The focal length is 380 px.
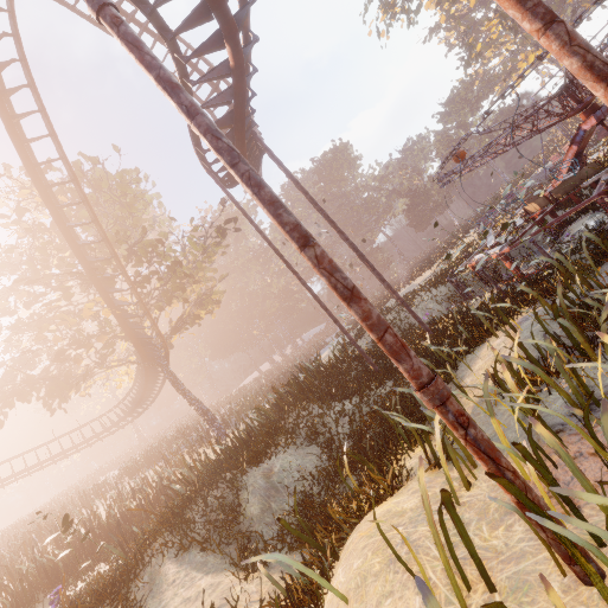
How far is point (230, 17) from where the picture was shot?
292 inches

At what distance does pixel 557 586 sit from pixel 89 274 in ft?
62.5

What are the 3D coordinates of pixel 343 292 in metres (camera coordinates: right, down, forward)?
(0.27, -0.09, 2.69)

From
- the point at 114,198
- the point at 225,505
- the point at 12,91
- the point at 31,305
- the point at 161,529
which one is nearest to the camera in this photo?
the point at 225,505

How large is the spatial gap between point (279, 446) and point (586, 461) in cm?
734

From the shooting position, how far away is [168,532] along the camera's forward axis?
9073 mm

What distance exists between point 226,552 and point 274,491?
1.49 m

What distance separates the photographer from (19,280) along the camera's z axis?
617 inches

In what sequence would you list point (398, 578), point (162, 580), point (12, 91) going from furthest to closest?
point (12, 91), point (162, 580), point (398, 578)

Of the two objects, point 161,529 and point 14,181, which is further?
point 14,181

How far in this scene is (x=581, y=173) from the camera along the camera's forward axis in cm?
1101

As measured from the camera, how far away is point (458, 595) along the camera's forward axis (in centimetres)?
287

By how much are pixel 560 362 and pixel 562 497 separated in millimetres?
1828

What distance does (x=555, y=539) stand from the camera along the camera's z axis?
8.26 feet

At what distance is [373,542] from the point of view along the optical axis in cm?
416

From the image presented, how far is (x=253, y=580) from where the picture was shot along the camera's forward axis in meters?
6.71

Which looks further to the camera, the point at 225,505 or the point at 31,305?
the point at 31,305

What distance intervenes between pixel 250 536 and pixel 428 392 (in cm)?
694

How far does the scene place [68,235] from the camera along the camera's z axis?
53.4ft

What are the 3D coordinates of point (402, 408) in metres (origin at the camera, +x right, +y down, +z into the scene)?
(2.26, 2.38, 8.93)

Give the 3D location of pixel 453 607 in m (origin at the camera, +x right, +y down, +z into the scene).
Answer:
(1.10, 2.22, 2.93)

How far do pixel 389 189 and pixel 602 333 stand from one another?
7231 centimetres
